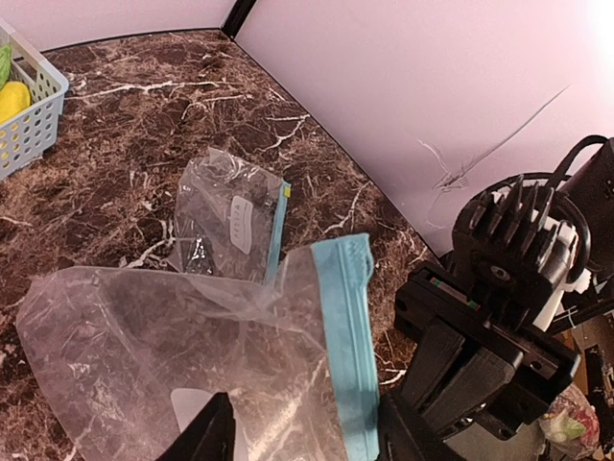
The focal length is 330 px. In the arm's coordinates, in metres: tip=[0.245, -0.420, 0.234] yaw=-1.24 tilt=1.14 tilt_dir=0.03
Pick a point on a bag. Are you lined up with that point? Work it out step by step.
Bag: pixel (231, 202)
Where the gripper would land if it went straight down: (170, 421)
Gap right in the picture ≈ 0.028 m
Gap up in the picture ≈ 0.251 m
Picture right, in the arm's axes = (cos(yaw), sin(yaw)) = (cos(-1.24), sin(-1.24)) = (0.325, -0.946)
Picture up, in the arm's axes = (-sin(yaw), cos(yaw)) = (0.946, 0.325)
Move = gap right × picture right + gap up × picture up = 0.028 × (0.325, -0.946) + 0.251 × (0.946, 0.325) = (0.247, 0.055) m
Target = tip + move = (0.245, -0.420) + (0.247, 0.055) = (0.492, -0.365) m
Length of the move = √(0.247² + 0.055²) = 0.253 m
Lined up (within 0.02 m)? 0.253 ≥ 0.02, so no
